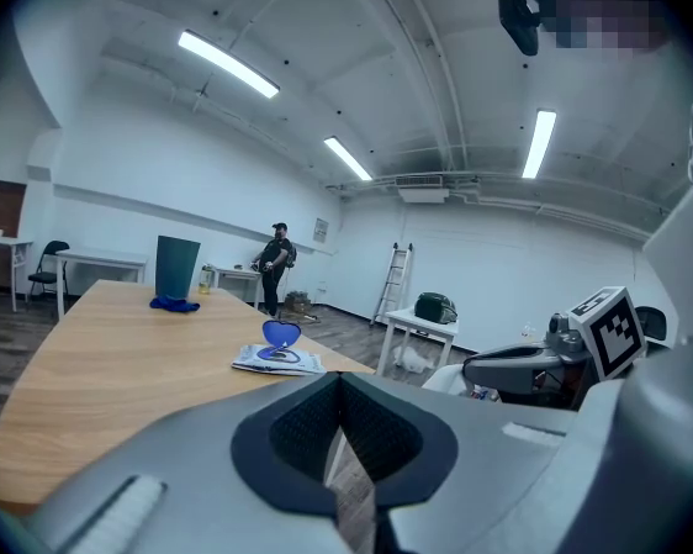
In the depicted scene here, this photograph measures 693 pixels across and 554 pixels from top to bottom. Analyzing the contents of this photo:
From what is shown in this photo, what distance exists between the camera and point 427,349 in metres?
2.92

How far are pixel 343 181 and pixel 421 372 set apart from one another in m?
3.91

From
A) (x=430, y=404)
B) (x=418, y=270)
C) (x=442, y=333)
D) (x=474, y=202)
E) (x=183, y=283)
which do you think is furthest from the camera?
(x=418, y=270)

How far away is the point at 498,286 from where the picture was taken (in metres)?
2.88

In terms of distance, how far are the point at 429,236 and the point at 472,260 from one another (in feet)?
3.29

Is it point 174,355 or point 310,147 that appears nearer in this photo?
point 174,355

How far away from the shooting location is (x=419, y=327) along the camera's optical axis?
1.39 metres

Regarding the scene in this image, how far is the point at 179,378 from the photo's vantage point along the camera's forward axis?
26.0 centimetres

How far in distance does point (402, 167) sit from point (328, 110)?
1971 millimetres

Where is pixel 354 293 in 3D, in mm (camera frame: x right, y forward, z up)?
(194, 4455, -386)

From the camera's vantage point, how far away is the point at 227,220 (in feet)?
8.81

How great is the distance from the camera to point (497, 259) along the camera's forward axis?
2.94 m

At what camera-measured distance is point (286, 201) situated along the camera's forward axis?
356.0 cm

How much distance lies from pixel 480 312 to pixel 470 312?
181 mm

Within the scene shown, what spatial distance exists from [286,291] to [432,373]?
320.7 cm

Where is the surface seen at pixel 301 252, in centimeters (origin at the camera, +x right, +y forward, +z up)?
(-103.0, 416.2, 57.1)

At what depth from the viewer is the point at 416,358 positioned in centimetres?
227.9

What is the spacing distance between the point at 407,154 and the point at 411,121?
2.821 ft

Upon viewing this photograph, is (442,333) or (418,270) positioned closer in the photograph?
(442,333)

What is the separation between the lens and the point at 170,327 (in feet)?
1.41

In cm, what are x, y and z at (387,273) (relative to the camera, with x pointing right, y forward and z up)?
(89.3, 397.3, 8.2)

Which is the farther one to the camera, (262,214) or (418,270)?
(418,270)

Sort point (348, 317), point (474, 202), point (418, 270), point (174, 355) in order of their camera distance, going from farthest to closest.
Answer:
point (348, 317), point (418, 270), point (474, 202), point (174, 355)
